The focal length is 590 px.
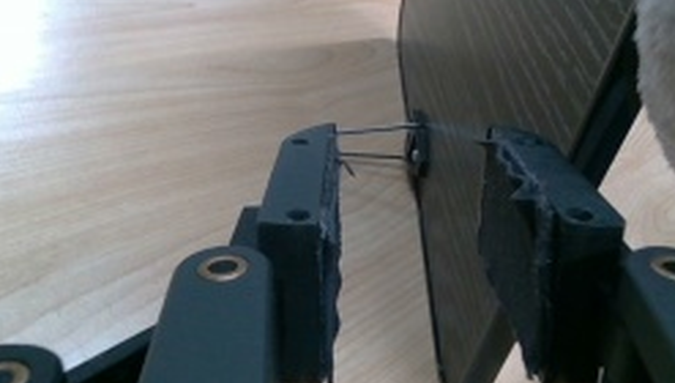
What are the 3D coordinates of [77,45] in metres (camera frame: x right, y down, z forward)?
(-0.133, -0.075, 0.302)

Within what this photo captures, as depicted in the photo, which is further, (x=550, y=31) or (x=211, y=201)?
(x=211, y=201)

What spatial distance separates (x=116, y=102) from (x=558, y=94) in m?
0.211

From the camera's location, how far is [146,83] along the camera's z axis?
0.305 metres

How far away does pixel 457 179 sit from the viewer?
25.7cm

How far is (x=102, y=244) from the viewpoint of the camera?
0.770 feet

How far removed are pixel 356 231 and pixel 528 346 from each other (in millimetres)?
212

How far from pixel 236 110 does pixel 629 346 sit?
0.891 feet

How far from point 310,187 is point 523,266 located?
3.4 cm

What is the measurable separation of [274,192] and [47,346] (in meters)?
0.154

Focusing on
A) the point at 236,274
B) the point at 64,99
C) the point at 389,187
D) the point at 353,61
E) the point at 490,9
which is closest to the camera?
the point at 236,274

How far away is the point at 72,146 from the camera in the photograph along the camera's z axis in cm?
26.0

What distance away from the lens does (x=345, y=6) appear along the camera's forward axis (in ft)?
1.487

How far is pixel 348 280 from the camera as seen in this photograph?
275 mm

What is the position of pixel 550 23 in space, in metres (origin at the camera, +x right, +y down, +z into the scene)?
(0.064, -0.051, 0.175)

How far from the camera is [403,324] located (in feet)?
0.889

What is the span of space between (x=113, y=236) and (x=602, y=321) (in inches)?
7.97

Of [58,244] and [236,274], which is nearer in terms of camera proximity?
[236,274]

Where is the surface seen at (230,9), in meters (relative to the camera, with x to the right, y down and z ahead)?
(-0.070, -0.119, 0.384)

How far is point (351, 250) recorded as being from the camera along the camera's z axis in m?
0.288

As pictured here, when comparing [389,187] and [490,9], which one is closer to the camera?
[490,9]

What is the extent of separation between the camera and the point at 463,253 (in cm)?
24.0

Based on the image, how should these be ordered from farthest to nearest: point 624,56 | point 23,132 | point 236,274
1. point 23,132
2. point 624,56
3. point 236,274
